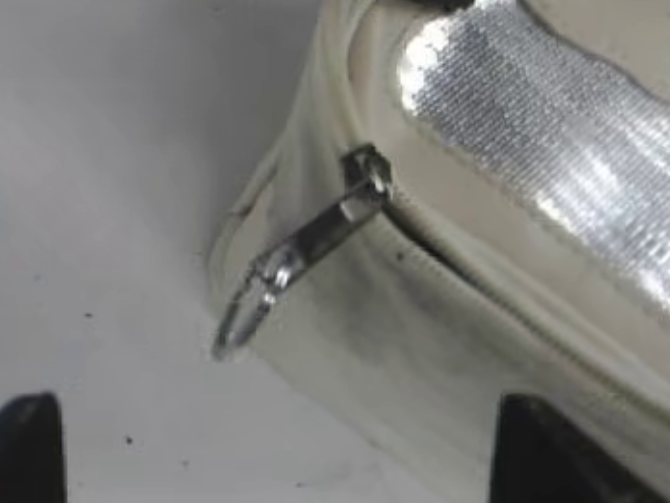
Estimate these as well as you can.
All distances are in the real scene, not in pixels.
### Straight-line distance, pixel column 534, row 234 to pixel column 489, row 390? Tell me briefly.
Looks like 3.2 cm.

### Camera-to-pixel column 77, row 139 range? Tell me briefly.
30.7 cm or so.

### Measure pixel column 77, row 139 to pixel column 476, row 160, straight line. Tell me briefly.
About 16.8 cm apart.

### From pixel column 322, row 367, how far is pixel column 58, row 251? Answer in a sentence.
That's roughly 10.0 cm.

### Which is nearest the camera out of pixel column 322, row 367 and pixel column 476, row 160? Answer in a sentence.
It's pixel column 476, row 160.

